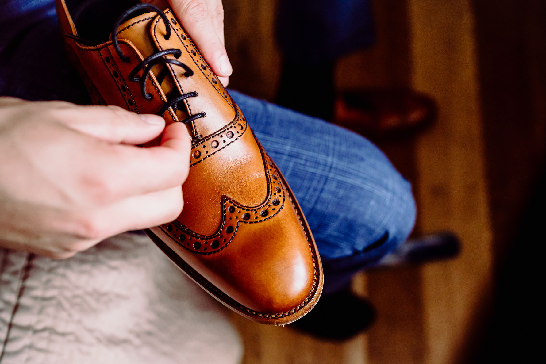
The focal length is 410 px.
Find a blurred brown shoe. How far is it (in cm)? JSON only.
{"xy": [384, 112], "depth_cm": 51.8}
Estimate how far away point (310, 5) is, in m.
0.41
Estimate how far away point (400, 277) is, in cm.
50.7
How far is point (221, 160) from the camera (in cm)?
25.7
